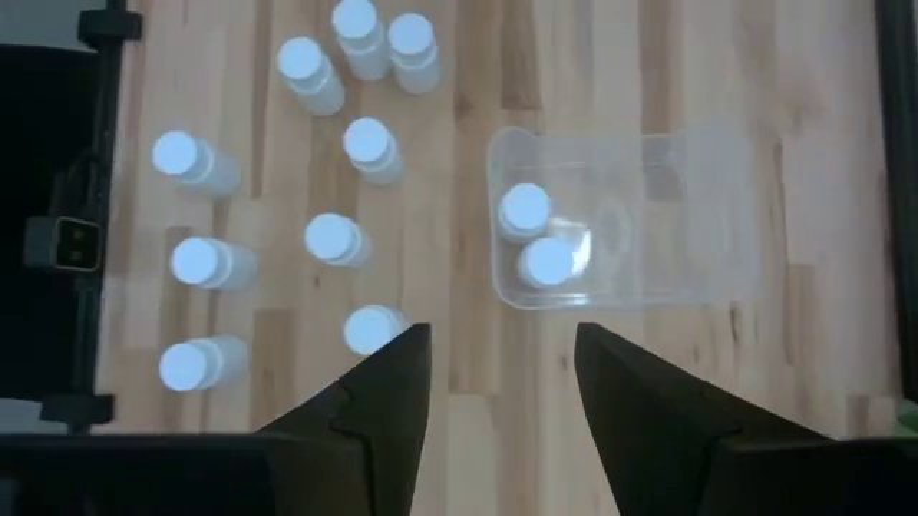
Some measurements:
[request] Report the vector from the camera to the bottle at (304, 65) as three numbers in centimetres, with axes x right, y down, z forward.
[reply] (-12.2, -15.7, 36.9)
